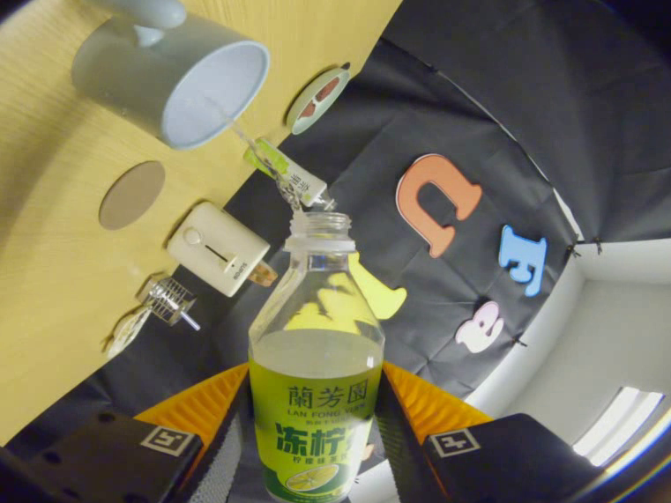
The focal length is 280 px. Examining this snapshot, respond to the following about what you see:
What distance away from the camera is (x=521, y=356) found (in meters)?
1.222

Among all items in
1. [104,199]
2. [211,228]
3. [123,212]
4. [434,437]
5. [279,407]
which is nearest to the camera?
[434,437]

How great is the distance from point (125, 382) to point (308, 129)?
113.4 cm

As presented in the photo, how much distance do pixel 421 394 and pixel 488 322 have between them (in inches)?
44.75

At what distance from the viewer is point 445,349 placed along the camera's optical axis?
980 mm

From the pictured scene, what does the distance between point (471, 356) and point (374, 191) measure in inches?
34.65

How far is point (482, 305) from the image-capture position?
3.233ft

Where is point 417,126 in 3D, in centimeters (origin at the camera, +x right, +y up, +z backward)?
(26.1, 44.5, -78.1)

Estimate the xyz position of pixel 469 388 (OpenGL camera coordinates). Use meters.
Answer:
(0.644, -0.740, -1.080)

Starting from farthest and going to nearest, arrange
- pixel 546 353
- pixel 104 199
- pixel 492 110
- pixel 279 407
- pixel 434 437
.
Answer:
pixel 546 353, pixel 492 110, pixel 104 199, pixel 279 407, pixel 434 437

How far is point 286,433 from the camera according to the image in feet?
0.313

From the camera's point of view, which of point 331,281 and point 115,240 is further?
point 115,240

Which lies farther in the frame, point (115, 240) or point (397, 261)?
point (397, 261)

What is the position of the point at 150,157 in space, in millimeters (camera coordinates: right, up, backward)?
(-217, 129, -266)

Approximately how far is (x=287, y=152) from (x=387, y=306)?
608mm

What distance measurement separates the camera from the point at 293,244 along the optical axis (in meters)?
0.117

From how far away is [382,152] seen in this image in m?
0.778

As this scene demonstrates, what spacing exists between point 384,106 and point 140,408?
4.829 ft

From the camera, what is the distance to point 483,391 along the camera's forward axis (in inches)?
46.11

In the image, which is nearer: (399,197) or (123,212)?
(123,212)

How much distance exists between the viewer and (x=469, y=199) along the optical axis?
34.67 inches

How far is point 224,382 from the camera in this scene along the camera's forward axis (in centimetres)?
10.7

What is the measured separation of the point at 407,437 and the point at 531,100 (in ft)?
3.490
